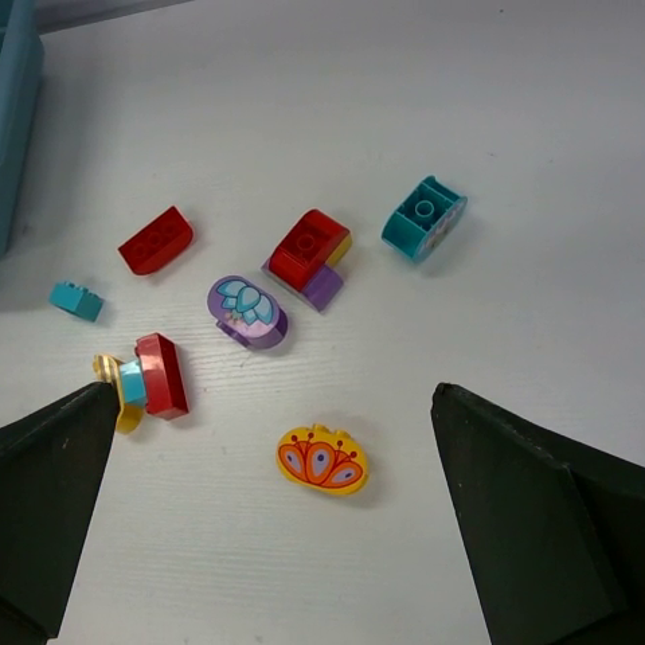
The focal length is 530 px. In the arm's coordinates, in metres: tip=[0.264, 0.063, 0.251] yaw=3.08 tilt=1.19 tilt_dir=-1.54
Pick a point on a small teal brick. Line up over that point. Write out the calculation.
Small teal brick: pixel (74, 298)
Going straight down, the gripper lands at: (354, 453)
Gap right in the image ~ -0.229 m
Gap up in the image ~ 0.133 m
Image right, in the arm's axes = (cos(yaw), sin(yaw)) = (cos(3.08), sin(3.08)) = (-0.998, 0.062)
Image up, in the arm's axes = (-sin(yaw), cos(yaw)) = (-0.062, -0.998)
Move = gap right * image right + gap up * image up = -0.229 * (-0.998, 0.062) + 0.133 * (-0.062, -0.998) = (0.220, -0.147) m
Target = tip + move = (0.264, 0.063) + (0.220, -0.147) = (0.484, -0.084) m
Distance to move = sqrt(0.220**2 + (-0.147)**2) = 0.265 m
Lined up before moving (within 0.02 m)? 0.265 >= 0.02, so no
